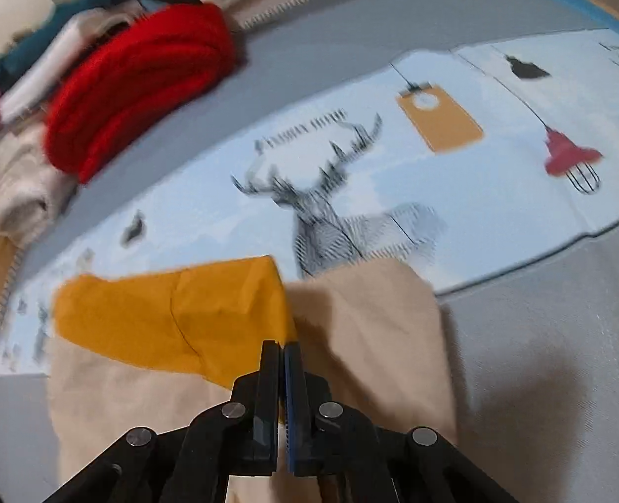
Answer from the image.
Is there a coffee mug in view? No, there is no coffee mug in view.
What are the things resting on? They rest on a grey surface partly covered by a pale printed mat.
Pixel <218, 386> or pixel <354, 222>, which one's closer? pixel <218, 386>
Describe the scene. A dark two-fingered gripper reaches over a beige cloth with a mustard-yellow part folded over it. Behind it is a pale mat printed with a deer and hanging lamps. A bundled red fabric sits with other cloths at the upper left.
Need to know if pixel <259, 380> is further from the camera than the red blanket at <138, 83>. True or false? false
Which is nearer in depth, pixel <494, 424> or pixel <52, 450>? pixel <494, 424>
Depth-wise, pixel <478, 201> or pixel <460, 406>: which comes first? pixel <460, 406>
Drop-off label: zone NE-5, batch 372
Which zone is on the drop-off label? Zone NE-5
